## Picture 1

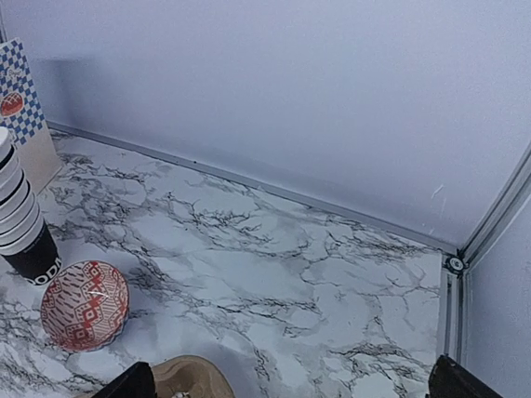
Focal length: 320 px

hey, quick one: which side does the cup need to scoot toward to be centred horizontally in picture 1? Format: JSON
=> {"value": "right"}
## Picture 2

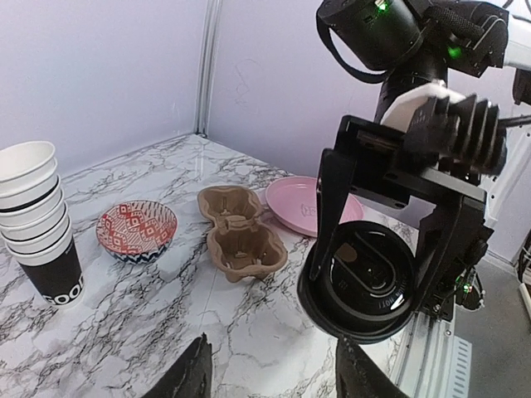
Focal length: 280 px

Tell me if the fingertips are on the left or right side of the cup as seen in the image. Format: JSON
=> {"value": "right"}
